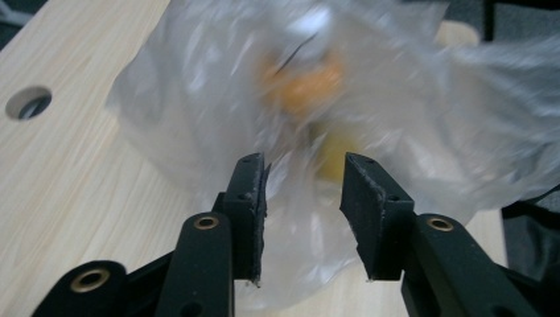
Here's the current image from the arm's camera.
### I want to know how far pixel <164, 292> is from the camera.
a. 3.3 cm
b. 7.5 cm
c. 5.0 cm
c

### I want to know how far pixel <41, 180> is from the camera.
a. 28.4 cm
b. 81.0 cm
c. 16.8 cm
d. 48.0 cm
a

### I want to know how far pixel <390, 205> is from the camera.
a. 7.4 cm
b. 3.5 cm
a

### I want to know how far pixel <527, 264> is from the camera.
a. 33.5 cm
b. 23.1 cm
a

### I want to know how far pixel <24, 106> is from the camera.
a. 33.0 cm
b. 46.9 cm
a

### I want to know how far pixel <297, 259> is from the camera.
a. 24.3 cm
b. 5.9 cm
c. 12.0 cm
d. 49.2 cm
a

